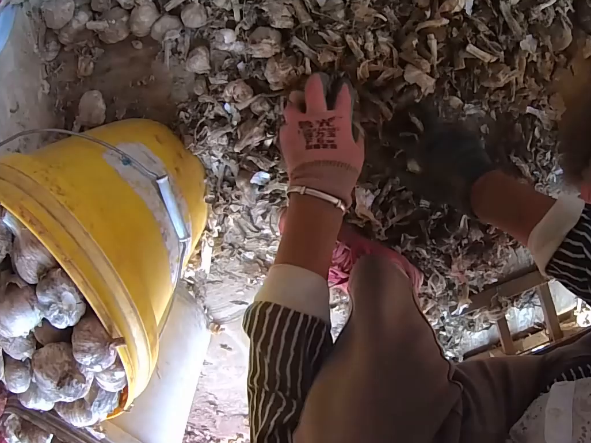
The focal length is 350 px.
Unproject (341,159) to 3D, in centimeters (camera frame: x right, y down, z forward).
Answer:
(4.8, -6.7, 37.6)

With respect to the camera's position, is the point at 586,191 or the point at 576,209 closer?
the point at 576,209

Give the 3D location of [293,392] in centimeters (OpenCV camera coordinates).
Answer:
(-0.6, 16.5, 31.5)

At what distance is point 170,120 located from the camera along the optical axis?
0.494 m

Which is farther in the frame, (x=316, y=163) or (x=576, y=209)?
(x=316, y=163)

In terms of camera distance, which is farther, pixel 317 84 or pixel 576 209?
pixel 317 84

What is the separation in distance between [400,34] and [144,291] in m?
0.422

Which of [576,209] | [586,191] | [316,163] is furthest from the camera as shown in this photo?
[586,191]

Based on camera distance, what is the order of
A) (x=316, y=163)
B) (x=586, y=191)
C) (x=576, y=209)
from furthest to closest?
(x=586, y=191) > (x=316, y=163) > (x=576, y=209)

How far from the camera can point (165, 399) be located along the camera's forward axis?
46.3 cm

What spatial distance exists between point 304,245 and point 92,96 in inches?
15.97

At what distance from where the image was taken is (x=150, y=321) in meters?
0.289

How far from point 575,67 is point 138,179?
62.2cm

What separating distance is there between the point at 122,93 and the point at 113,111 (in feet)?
0.104

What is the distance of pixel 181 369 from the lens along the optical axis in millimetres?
538

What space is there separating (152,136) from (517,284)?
0.670 m

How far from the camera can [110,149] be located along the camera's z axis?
34.5cm

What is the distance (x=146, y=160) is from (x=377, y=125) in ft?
0.978

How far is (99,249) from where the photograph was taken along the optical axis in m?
0.241

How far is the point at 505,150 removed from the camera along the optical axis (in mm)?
452

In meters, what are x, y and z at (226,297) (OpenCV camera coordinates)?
(-0.133, 0.140, 0.648)

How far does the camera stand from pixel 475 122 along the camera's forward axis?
45.3 centimetres

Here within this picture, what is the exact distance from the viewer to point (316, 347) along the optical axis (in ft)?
1.149
